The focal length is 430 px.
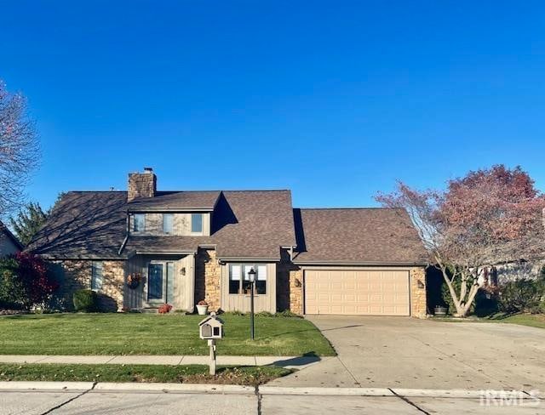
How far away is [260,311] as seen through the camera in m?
19.9

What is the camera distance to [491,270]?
1026 inches

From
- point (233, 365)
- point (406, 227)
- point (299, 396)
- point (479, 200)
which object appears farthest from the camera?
point (406, 227)

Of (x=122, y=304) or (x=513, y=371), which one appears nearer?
(x=513, y=371)

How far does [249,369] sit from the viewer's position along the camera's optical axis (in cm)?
883

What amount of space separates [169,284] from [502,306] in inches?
676

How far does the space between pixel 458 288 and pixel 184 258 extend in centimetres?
1368

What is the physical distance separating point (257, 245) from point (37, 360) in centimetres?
1230

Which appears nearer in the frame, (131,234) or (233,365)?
(233,365)

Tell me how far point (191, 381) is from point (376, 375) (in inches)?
147

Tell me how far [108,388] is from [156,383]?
2.74ft

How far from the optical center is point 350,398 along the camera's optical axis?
7.41 meters

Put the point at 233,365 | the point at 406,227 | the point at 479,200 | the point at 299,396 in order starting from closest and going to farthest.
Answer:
the point at 299,396 → the point at 233,365 → the point at 479,200 → the point at 406,227

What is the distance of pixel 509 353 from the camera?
37.4 ft

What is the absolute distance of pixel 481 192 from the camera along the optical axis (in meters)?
20.0

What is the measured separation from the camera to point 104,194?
2623cm

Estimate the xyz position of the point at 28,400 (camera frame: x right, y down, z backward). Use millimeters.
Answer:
(-3959, 3130, -7023)

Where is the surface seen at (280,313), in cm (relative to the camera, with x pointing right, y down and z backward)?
(37, 486, -1986)

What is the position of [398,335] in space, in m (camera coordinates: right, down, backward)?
(4.11, 4.16, -14.05)

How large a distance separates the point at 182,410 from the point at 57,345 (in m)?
6.28

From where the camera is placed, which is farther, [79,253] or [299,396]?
[79,253]

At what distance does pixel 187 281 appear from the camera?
67.1 feet

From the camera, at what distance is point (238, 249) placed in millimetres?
20609
